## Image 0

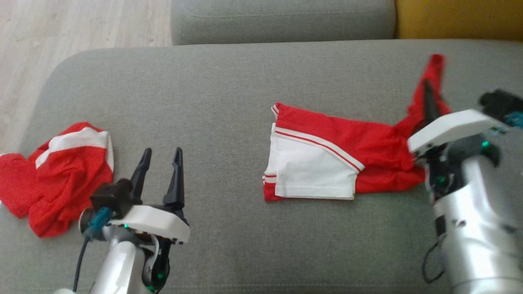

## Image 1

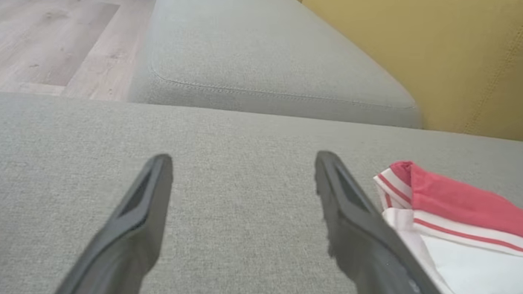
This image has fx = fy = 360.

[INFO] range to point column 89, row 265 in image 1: 67 mm
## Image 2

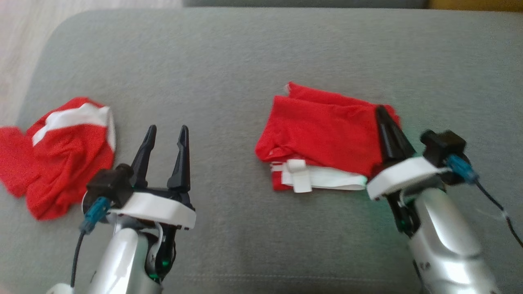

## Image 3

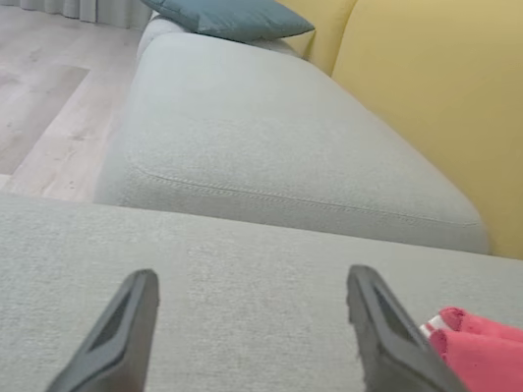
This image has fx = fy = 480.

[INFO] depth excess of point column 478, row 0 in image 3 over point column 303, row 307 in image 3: 634 mm
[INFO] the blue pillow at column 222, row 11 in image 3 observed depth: 1619 mm
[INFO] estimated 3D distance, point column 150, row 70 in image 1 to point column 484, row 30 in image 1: 597 mm
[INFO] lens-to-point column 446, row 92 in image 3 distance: 966 mm
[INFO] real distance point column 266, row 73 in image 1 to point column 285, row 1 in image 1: 771 mm
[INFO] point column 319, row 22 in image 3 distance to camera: 1826 mm
